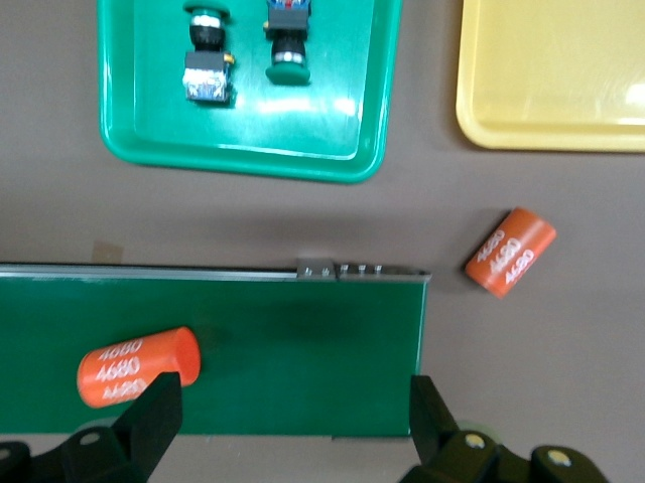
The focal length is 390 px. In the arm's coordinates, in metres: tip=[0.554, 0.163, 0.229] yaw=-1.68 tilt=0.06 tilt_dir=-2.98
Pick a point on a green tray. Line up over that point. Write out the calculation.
Green tray: pixel (305, 356)
Spot straight below the gripper: (307, 281)
Error right in the image: about -0.003 m
Error up in the image: about -0.069 m
Image right, in the arm's axes = (cos(yaw), sin(yaw)) = (cos(-1.68), sin(-1.68)) = (-0.109, -0.994)
Image up, in the arm's axes = (-sin(yaw), cos(yaw)) = (0.994, -0.109)
Move = error right * image right + error up * image up = -0.003 * (-0.109, -0.994) + (-0.069) * (0.994, -0.109) = (-0.068, 0.011) m
Target = tip + move = (0.554, 0.163) + (-0.068, 0.011) = (0.486, 0.174) m
Length of the move = sqrt((-0.068)^2 + 0.011^2) = 0.069 m
Lined up before the move (within 0.02 m)? 0.069 >= 0.02, so no
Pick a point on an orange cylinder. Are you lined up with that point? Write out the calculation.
Orange cylinder: pixel (115, 372)
Spot straight below the gripper: (307, 281)
Error right in the image: about -0.149 m
Error up in the image: about -0.062 m
Image right, in the arm's axes = (cos(yaw), sin(yaw)) = (cos(-1.68), sin(-1.68)) = (-0.109, -0.994)
Image up, in the arm's axes = (-sin(yaw), cos(yaw)) = (0.994, -0.109)
Move = error right * image right + error up * image up = -0.149 * (-0.109, -0.994) + (-0.062) * (0.994, -0.109) = (-0.045, 0.155) m
Target = tip + move = (0.554, 0.163) + (-0.045, 0.155) = (0.509, 0.318) m
Length of the move = sqrt((-0.045)^2 + 0.155^2) = 0.161 m
Lined up (within 0.02 m)? 0.161 >= 0.02, so no
